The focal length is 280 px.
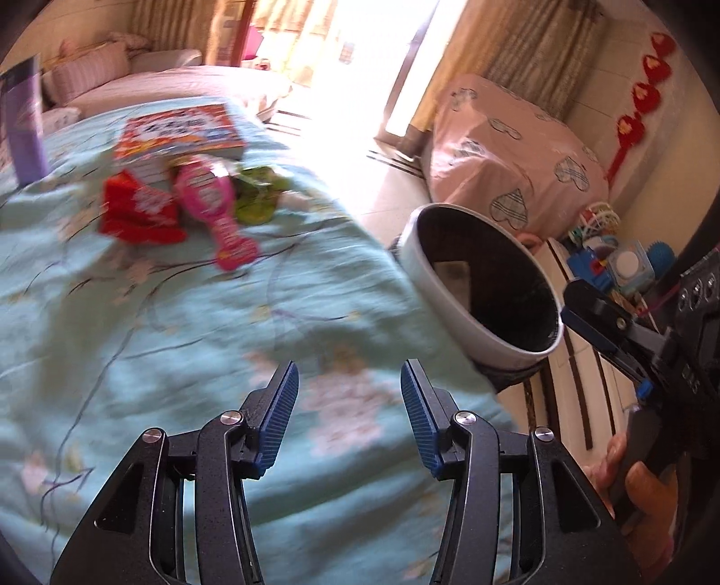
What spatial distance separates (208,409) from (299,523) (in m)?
0.077

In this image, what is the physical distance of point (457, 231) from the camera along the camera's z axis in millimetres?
326

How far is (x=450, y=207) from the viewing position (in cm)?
30.2

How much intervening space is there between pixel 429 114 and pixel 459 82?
13.67 inches

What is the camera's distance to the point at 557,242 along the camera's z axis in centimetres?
102.7

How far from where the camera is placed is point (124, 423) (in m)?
0.104

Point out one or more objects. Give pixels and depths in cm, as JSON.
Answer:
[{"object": "blue floral tablecloth", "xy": [180, 342], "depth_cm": 14.7}, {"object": "red wrapper", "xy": [135, 212], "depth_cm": 14.8}, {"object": "low toy shelf", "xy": [575, 345], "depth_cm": 72.9}, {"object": "pink candy pack", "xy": [212, 203], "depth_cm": 18.8}, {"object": "round white-rimmed trash bin", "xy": [432, 288], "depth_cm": 20.6}, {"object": "picture book", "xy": [180, 133], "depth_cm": 25.3}]

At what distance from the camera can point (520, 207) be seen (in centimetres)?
101.9

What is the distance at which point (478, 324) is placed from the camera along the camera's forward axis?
187 mm

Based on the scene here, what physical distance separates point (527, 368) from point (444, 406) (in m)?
0.178

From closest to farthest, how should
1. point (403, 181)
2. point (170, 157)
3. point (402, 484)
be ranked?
point (402, 484)
point (170, 157)
point (403, 181)

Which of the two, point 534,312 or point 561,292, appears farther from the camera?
point 561,292

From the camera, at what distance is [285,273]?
20.4 cm

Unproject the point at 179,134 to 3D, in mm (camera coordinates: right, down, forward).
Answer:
(-203, -196, 250)

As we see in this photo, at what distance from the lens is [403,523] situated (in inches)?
4.51

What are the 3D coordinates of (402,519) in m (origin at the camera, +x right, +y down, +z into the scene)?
(0.031, 0.125, 0.116)

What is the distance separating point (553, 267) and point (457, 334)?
1123 mm

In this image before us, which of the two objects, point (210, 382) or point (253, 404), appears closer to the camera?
point (253, 404)
